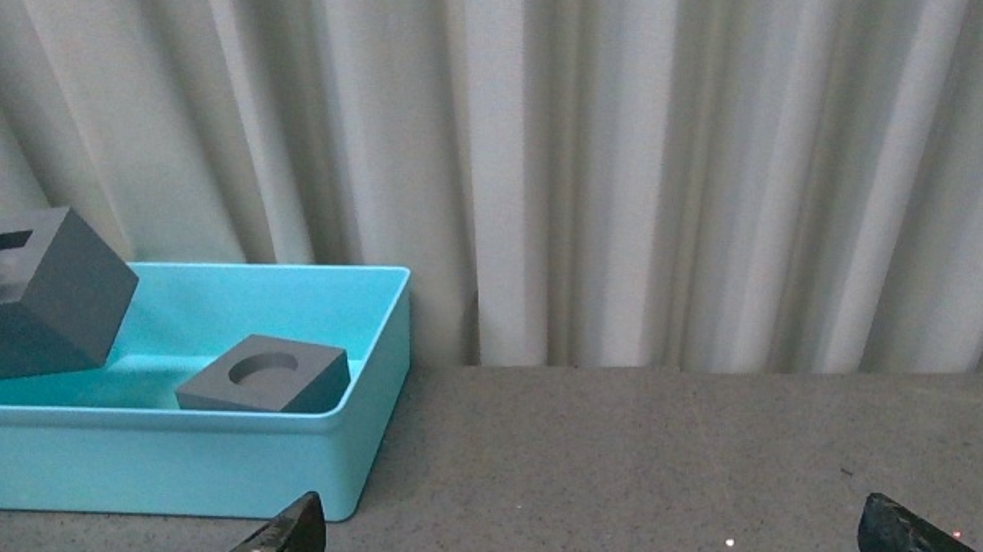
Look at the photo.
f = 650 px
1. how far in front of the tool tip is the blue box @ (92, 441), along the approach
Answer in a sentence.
The fingertips would draw even with the blue box @ (92, 441) after a forward move of 26.6cm.
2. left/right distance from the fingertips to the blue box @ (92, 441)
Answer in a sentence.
Lining my fingers up with the blue box @ (92, 441) takes a sideways move of 29.4cm to the left.
